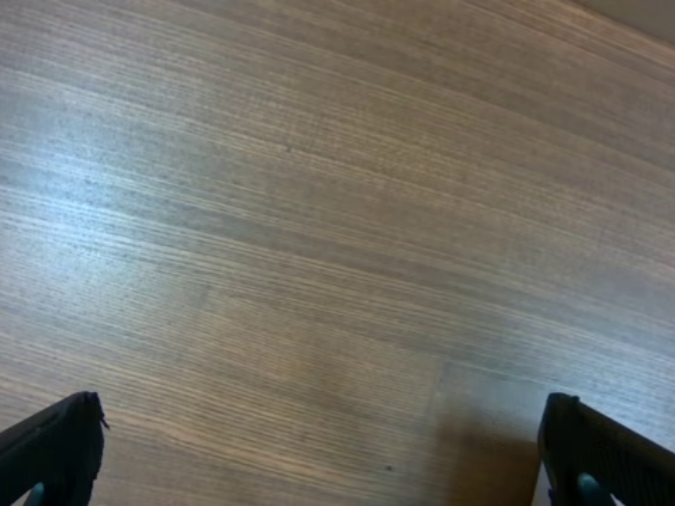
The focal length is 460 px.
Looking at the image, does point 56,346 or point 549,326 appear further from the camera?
point 549,326

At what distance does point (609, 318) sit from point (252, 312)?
0.839ft

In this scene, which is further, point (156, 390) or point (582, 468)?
point (156, 390)

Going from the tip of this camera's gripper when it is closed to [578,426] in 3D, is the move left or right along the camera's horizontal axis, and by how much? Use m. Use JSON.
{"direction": "right", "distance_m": 0.047}

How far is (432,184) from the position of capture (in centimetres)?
31.8

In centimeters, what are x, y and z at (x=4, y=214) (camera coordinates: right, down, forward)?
(-20.3, -2.4, 27.1)

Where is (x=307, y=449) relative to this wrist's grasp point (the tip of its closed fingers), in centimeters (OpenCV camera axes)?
(-1.6, 9.2, 19.7)

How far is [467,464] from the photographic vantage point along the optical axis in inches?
12.19

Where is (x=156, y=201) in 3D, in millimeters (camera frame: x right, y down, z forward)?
(-115, -33, 287)

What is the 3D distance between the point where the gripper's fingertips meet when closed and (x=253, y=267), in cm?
20.7

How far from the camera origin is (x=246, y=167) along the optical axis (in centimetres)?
29.8

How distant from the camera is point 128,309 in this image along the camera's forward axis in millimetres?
280

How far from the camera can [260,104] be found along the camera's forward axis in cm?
30.2

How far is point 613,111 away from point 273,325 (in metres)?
0.297

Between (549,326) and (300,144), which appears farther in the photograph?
(549,326)

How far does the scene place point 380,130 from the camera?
31.4 cm

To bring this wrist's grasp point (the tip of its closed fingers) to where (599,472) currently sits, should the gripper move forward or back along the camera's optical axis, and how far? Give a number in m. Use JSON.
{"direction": "back", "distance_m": 0.018}

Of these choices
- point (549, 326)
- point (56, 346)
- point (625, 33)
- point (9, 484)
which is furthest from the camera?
point (625, 33)

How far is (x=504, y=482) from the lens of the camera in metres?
0.313

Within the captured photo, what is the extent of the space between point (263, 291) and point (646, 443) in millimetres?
243

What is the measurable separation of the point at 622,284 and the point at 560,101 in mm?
142

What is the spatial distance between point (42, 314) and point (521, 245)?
12.48 inches

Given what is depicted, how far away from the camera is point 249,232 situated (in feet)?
0.969

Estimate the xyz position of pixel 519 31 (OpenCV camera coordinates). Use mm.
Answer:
(133, -163, 337)

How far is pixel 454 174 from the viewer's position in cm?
32.1

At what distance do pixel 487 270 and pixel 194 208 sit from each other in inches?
7.96

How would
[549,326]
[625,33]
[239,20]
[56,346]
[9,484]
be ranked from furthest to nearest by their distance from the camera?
1. [625,33]
2. [549,326]
3. [239,20]
4. [56,346]
5. [9,484]
